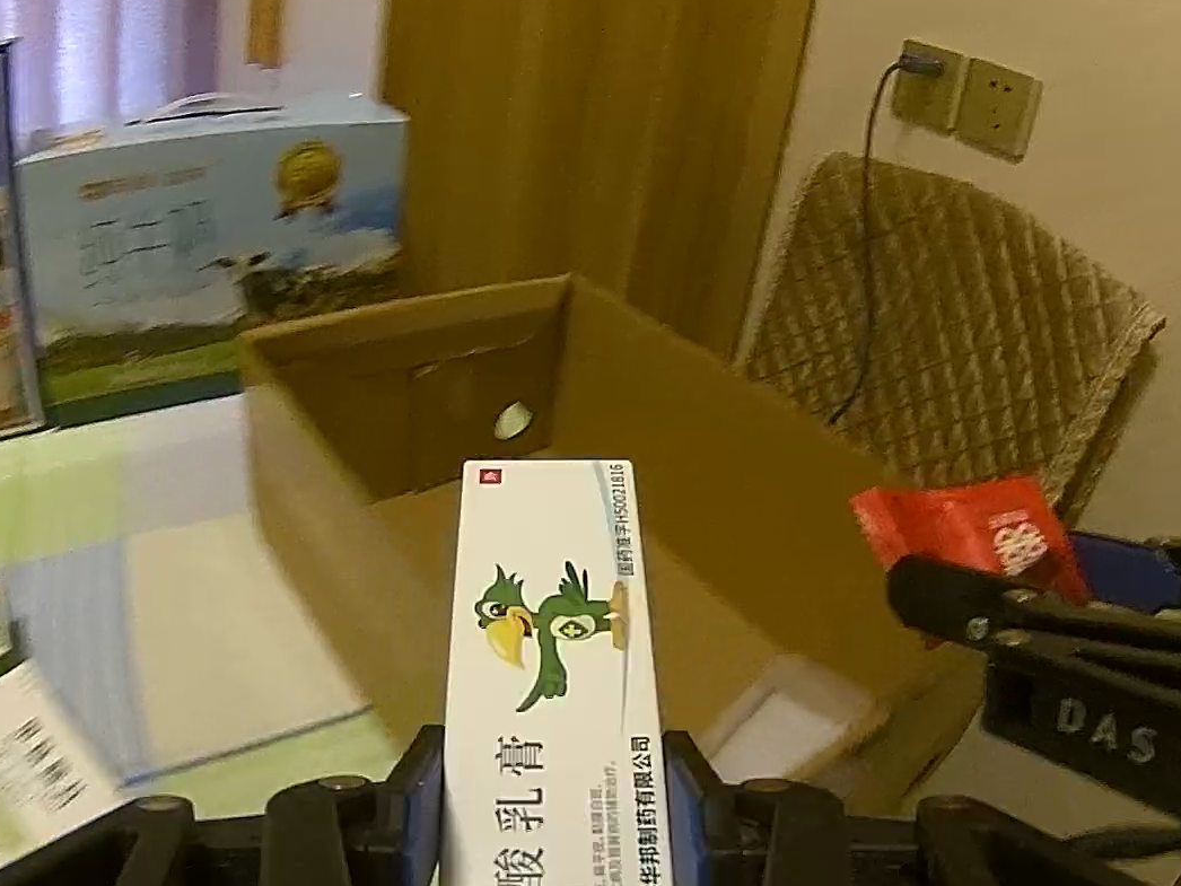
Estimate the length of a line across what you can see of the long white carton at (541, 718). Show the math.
Real size ~ 3.6 cm
Edges: (446, 718), (657, 718)
Size in the image = 657 - 446 = 211 px
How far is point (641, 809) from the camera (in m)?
0.13
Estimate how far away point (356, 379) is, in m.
0.45
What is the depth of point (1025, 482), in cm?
21.0
